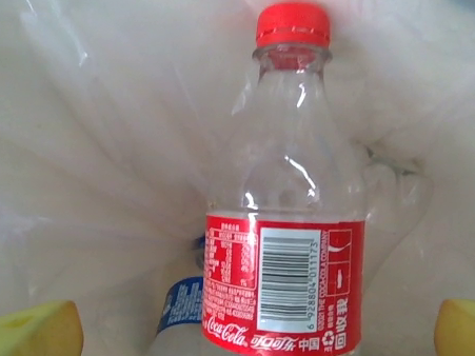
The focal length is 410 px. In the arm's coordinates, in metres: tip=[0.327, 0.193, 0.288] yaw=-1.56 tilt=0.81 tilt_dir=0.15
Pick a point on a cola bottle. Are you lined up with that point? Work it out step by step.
Cola bottle: pixel (283, 229)
Where the gripper would land if lowered vertically: (277, 319)
Gap right in the image ≈ 0.003 m
Gap up in the image ≈ 0.029 m
Image right, in the arm's axes = (cos(yaw), sin(yaw)) = (cos(-1.56), sin(-1.56)) = (0.011, -1.000)
Image up, in the arm's axes = (-sin(yaw), cos(yaw)) = (1.000, 0.011)
Move = gap right × image right + gap up × image up = 0.003 × (0.011, -1.000) + 0.029 × (1.000, 0.011) = (0.029, -0.003) m
New position = tip + move = (0.327, 0.193) + (0.029, -0.003) = (0.356, 0.190) m
Distance to move = √(0.029² + (-0.003)²) = 0.029 m
Lined up (within 0.02 m)? 0.029 ≥ 0.02, so no
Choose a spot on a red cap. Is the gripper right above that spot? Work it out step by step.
Red cap: pixel (293, 22)
Where the gripper would land if lowered vertically: (277, 319)
Gap right in the image ≈ 0.010 m
Gap up in the image ≈ 0.107 m
Image right, in the arm's axes = (cos(yaw), sin(yaw)) = (cos(-1.56), sin(-1.56)) = (0.011, -1.000)
Image up, in the arm's axes = (-sin(yaw), cos(yaw)) = (1.000, 0.011)
Move = gap right × image right + gap up × image up = 0.010 × (0.011, -1.000) + 0.107 × (1.000, 0.011) = (0.107, -0.009) m
New position = tip + move = (0.327, 0.193) + (0.107, -0.009) = (0.434, 0.184) m
Distance to move = √(0.107² + (-0.009)²) = 0.107 m
Lined up (within 0.02 m)? 0.107 ≥ 0.02, so no
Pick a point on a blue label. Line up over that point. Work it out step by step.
Blue label: pixel (183, 303)
Where the gripper would land if lowered vertically: (277, 319)
Gap right in the image ≈ -0.069 m
Gap up in the image ≈ 0.008 m
Image right, in the arm's axes = (cos(yaw), sin(yaw)) = (cos(-1.56), sin(-1.56)) = (0.011, -1.000)
Image up, in the arm's axes = (-sin(yaw), cos(yaw)) = (1.000, 0.011)
Move = gap right × image right + gap up × image up = -0.069 × (0.011, -1.000) + 0.008 × (1.000, 0.011) = (0.007, 0.069) m
New position = tip + move = (0.327, 0.193) + (0.007, 0.069) = (0.334, 0.262) m
Distance to move = √(0.007² + 0.069²) = 0.069 m
Already lined up (within 0.02 m)? 0.069 ≥ 0.02, so no
